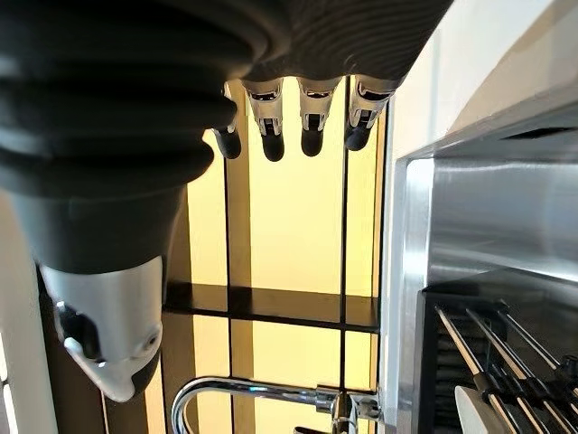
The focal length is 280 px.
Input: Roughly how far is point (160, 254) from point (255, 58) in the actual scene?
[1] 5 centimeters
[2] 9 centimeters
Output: 1
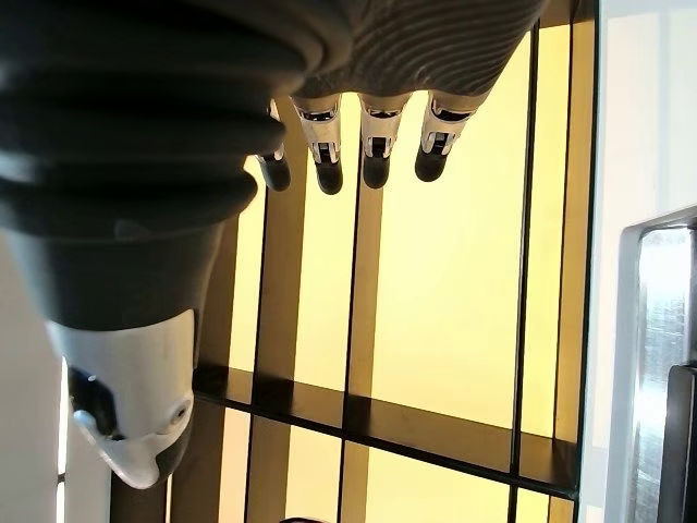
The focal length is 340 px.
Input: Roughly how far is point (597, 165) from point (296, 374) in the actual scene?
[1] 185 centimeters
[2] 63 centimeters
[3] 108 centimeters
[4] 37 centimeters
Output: 2
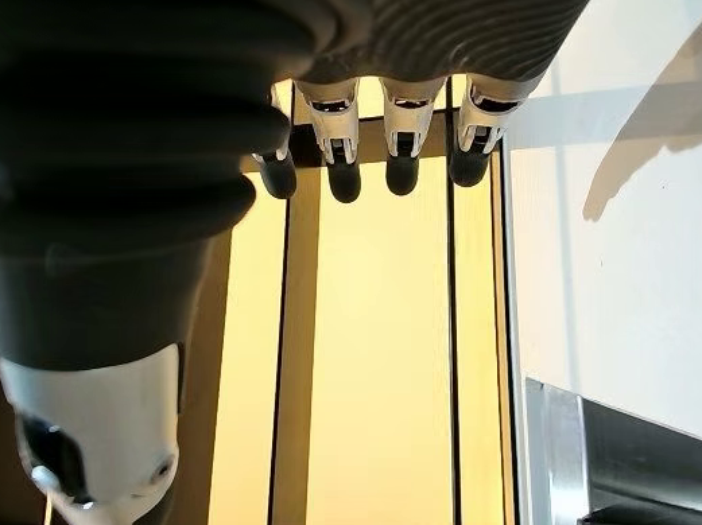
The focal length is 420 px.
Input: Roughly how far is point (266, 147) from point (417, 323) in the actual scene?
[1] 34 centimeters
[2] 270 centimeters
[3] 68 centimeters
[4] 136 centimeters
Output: 3
